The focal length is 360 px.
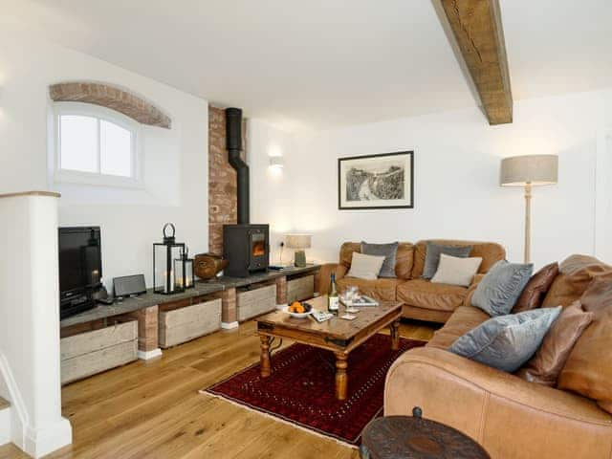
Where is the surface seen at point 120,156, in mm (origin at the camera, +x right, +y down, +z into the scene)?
(-1883, -741, 3689)

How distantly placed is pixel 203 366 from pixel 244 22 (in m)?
2.60

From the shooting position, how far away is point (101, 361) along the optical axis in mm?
2736

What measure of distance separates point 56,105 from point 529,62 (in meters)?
4.15

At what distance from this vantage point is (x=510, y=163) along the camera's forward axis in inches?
153

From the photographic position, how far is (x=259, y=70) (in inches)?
133

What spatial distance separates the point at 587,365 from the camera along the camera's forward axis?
4.16 ft

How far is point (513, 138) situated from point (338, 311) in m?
3.11

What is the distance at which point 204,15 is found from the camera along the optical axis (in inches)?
97.3

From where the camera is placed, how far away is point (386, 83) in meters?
3.70

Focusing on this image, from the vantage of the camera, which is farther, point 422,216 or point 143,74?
point 422,216

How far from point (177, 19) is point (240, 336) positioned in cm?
278

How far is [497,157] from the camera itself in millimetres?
4398

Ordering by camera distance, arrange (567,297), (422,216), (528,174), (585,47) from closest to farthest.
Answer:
1. (567,297)
2. (585,47)
3. (528,174)
4. (422,216)

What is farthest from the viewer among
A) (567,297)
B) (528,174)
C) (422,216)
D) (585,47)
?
(422,216)

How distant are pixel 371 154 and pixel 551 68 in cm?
234

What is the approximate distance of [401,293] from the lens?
4027 millimetres

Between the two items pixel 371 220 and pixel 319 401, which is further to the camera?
pixel 371 220

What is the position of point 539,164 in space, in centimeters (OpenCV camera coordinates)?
(238, -66, 371)

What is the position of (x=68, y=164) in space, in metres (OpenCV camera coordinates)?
(-2.11, -0.57, 3.24)

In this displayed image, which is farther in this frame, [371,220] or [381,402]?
[371,220]

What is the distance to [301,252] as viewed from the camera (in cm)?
526

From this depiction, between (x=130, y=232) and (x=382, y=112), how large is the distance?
331cm
